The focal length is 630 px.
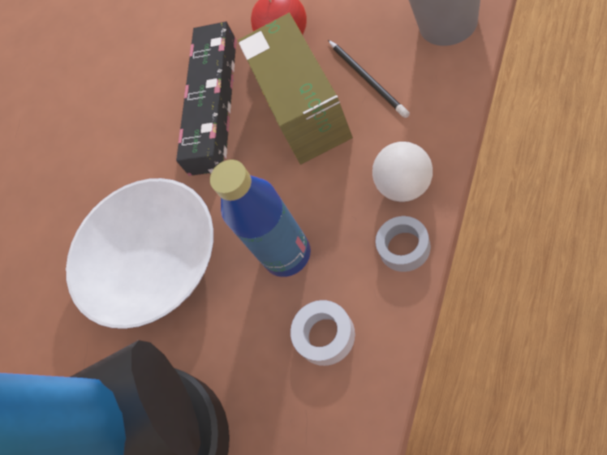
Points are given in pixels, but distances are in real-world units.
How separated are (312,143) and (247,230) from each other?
6.40 inches

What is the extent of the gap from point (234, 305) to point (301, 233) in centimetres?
10.0

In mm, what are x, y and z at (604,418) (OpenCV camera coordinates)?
(579, 369, 1225)

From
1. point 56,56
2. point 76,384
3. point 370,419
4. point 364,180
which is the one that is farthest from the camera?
point 56,56

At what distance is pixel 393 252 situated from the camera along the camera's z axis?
0.60 m

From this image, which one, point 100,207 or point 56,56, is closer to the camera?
point 100,207

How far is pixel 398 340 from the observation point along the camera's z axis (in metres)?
0.56

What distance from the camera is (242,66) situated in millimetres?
759

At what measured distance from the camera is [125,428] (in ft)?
1.47

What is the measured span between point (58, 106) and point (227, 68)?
0.25 m

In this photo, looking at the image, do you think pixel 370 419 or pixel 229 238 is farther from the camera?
pixel 229 238

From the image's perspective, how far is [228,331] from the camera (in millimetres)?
614

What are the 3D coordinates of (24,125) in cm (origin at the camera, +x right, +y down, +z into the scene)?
(-36.4, -13.4, 82.1)

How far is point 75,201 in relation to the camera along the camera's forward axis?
0.74 m

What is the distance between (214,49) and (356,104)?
0.18m

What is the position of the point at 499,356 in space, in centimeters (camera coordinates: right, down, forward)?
(41.0, 27.0, 132.7)

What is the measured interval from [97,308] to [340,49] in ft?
1.27

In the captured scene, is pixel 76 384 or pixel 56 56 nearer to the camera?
pixel 76 384

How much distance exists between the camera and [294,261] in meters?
0.60

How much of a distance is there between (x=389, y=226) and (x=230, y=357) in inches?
7.71

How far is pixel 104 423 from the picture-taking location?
421 millimetres

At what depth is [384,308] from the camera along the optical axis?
581 mm

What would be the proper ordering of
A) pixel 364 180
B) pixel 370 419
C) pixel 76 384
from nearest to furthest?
pixel 76 384 < pixel 370 419 < pixel 364 180
